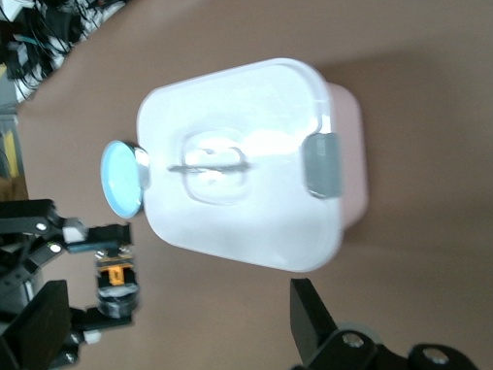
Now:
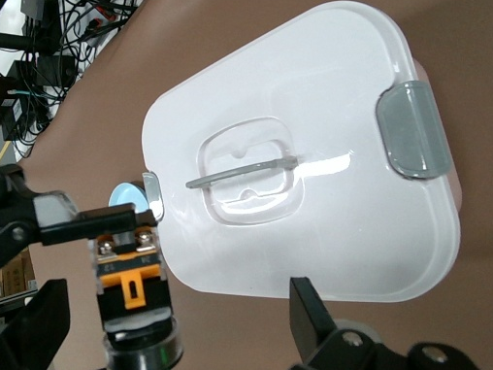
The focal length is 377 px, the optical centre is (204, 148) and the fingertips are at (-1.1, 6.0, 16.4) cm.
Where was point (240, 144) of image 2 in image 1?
[211, 144]
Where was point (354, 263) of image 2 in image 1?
[276, 243]
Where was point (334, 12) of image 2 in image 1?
[285, 68]
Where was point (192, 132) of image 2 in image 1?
[177, 127]
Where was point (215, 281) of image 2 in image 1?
[182, 238]
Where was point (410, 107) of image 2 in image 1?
[322, 150]
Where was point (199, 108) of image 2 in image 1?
[185, 109]
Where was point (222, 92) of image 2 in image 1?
[203, 103]
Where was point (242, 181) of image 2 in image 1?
[210, 172]
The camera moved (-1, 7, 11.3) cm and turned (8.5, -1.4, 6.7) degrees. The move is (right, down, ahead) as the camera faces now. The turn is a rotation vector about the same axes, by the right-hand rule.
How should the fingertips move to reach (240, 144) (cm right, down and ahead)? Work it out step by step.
In image 1: (211, 144)
Lens distortion: small
Corrected for the turn = (211, 144) rotated by (-8.5, 1.4, -6.7) degrees = (223, 199)
Shift in y = 199 - 144 = 55 px
Pixels from centre = 199 - 148 = 51 px
Depth = (focal length · move down - pixels from centre · move ahead) / shift = (377 · 7 - 51 · 11.3) / 55 = (2639 - 576.3) / 55 = 2062.7 / 55 = 37.5 cm
Right of the camera = (x - centre x) · depth / focal length = (240 - 204) · 37.5 / 377 = 3.6 cm
Down from the camera = (y - centre y) · depth / focal length = (144 - 148) · 37.5 / 377 = -0.4 cm
Offset = (right, down, depth) - fingertips = (3.6, -0.4, 37.5) - (-1.1, 6.0, 16.4) = (4.7, -6.4, 21.1) cm
Between the fingers? no
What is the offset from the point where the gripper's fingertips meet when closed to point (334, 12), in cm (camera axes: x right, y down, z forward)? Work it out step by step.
In image 1: (285, 68)
Lens distortion: small
Corrected for the turn = (285, 68) rotated by (-8.5, 1.4, -6.7) degrees = (286, 115)
Shift in y = 115 - 12 = 103 px
Pixels from centre = 115 - 148 = -33 px
Depth = (focal length · move down - pixels from centre · move ahead) / shift = (377 · 7 - (-33) · 11.3) / 103 = (2639 - (-372.9)) / 103 = 3011.9 / 103 = 29.2 cm
Right of the camera = (x - centre x) · depth / focal length = (334 - 204) · 29.2 / 377 = 10.1 cm
Down from the camera = (y - centre y) · depth / focal length = (12 - 148) · 29.2 / 377 = -10.5 cm
Offset = (right, down, depth) - fingertips = (10.1, -10.5, 29.2) - (-1.1, 6.0, 16.4) = (11.2, -16.5, 12.8) cm
Between the fingers? no
